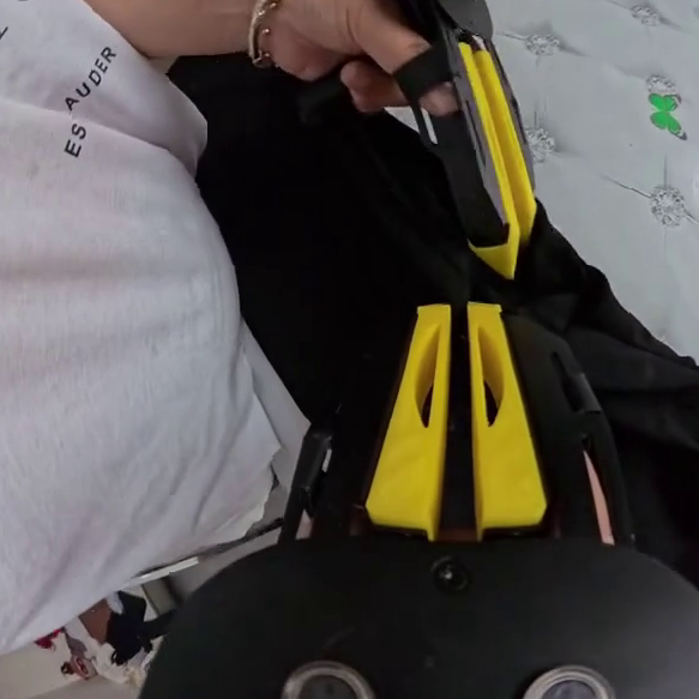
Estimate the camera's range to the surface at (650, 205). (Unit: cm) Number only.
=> 17.0
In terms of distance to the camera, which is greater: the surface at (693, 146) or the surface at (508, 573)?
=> surface at (693, 146)
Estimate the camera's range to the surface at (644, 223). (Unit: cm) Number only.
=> 17.4
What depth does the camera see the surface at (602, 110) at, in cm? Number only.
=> 17.8
